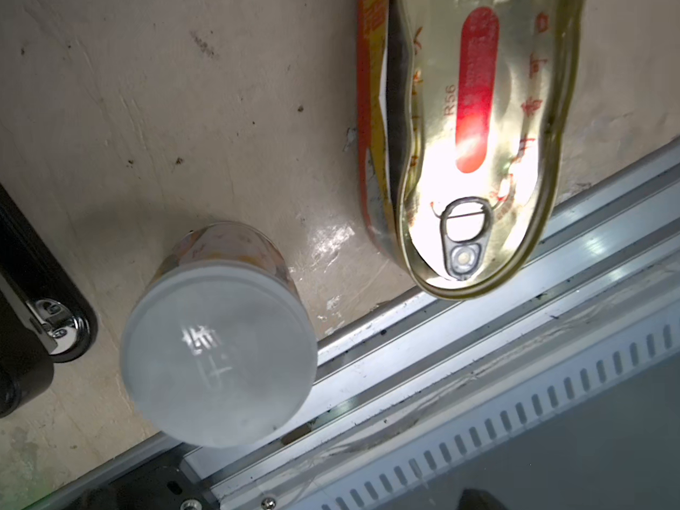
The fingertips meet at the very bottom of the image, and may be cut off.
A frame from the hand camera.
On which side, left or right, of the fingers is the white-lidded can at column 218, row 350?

left

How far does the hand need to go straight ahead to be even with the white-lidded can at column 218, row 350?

roughly 35 mm

